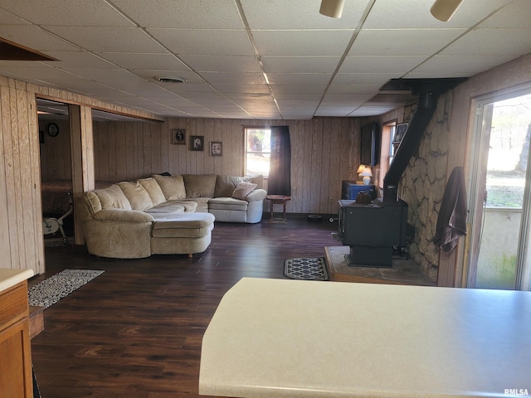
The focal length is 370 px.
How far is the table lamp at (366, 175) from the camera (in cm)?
683.6
